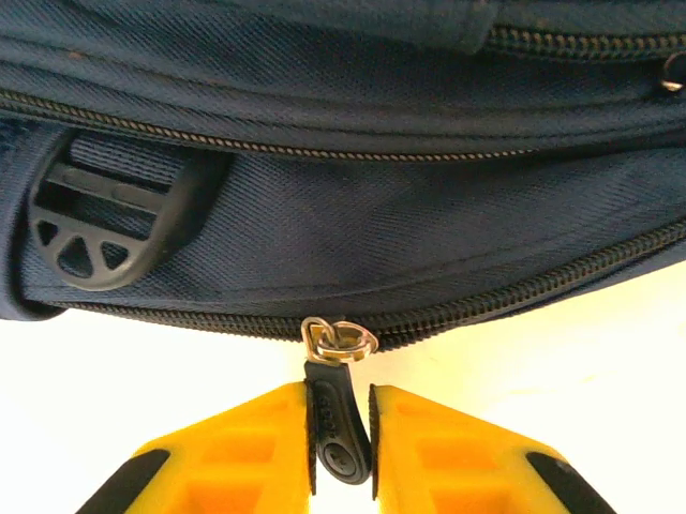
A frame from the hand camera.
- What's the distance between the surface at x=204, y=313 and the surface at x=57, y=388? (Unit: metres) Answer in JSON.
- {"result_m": 0.064}
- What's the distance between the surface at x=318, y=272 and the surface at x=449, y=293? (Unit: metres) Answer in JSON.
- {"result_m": 0.028}
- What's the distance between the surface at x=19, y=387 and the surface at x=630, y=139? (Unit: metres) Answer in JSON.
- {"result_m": 0.167}
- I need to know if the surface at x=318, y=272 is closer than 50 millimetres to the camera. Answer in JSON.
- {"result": false}
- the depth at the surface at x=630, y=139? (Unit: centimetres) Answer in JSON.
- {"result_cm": 8.6}
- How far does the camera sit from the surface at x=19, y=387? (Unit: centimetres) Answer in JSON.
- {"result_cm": 11.9}
